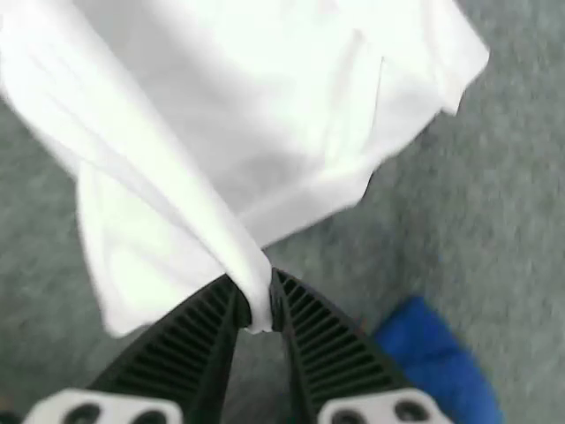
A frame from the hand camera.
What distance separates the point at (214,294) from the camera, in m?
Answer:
0.112 meters
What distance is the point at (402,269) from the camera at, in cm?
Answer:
26.8 centimeters
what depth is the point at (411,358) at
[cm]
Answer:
26.6 centimeters
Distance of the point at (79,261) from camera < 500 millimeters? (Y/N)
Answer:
Y
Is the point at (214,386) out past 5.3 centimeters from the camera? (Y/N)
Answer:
Y
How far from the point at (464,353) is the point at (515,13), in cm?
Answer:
21.8 centimeters
